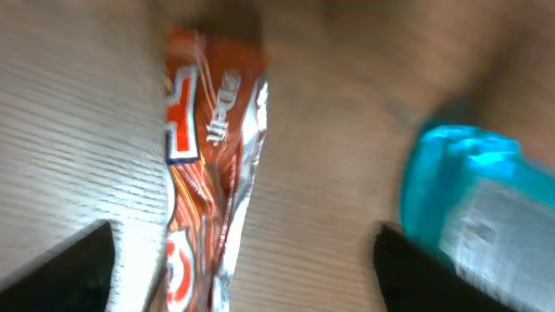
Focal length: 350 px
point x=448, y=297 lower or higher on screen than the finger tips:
lower
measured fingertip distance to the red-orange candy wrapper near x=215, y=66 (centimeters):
6.5
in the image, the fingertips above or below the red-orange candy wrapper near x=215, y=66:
below
